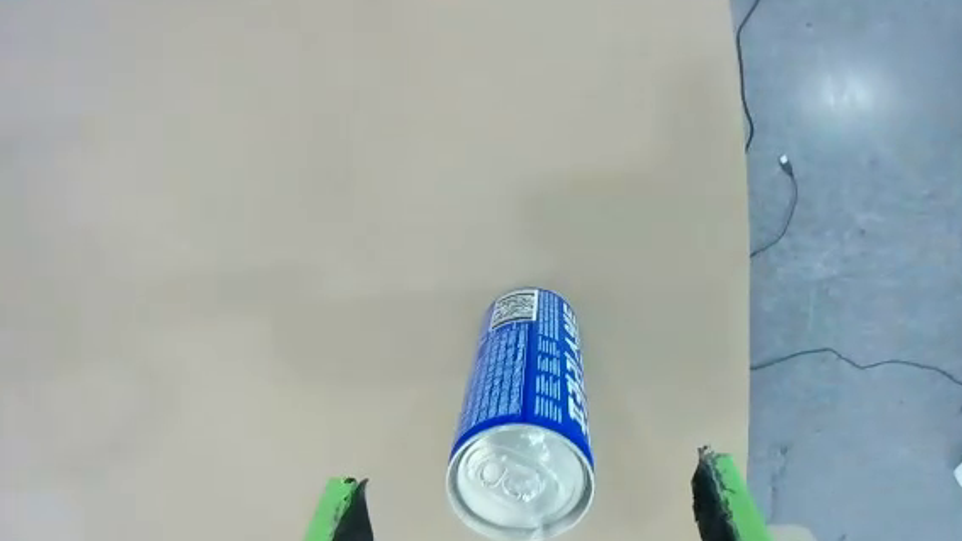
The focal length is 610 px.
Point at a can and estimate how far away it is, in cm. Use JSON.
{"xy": [521, 465], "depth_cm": 20.3}
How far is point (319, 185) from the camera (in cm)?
29.8
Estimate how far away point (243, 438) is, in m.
0.359
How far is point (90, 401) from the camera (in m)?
0.352
